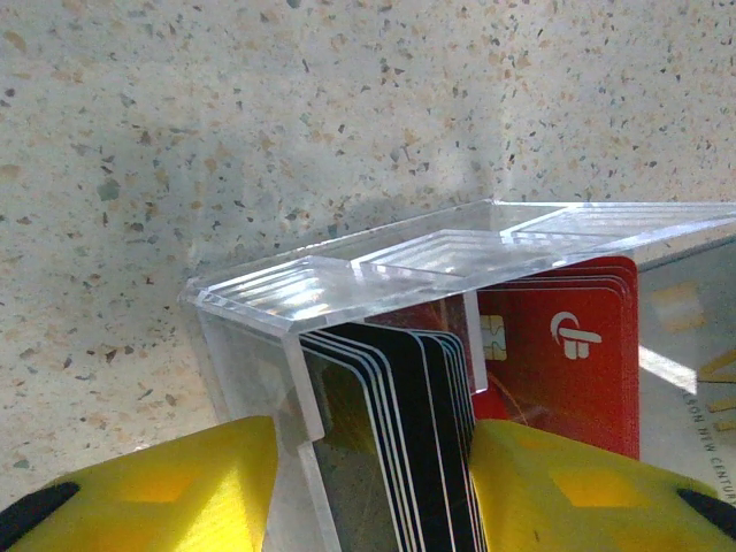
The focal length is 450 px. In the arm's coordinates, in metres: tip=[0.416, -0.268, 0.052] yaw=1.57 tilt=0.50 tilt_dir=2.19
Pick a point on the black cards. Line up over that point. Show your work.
Black cards: pixel (403, 437)
Going straight down, the gripper lands at: (374, 439)
Gap right in the picture ~ -0.002 m
Gap up in the picture ~ 0.009 m
Picture right, in the arm's axes = (cos(yaw), sin(yaw)) = (cos(1.57), sin(1.57)) = (0.001, 1.000)
Picture up, in the arm's axes = (-sin(yaw), cos(yaw)) = (-1.000, 0.001)
Move = gap right * picture right + gap up * picture up = -0.002 * (0.001, 1.000) + 0.009 * (-1.000, 0.001) = (-0.009, -0.002) m
Target = tip + move = (0.416, -0.268) + (-0.009, -0.002) = (0.407, -0.270) m
Length of the move = sqrt((-0.009)**2 + (-0.002)**2) = 0.009 m
Lined up to begin with (within 0.02 m)? 0.009 < 0.02, so yes
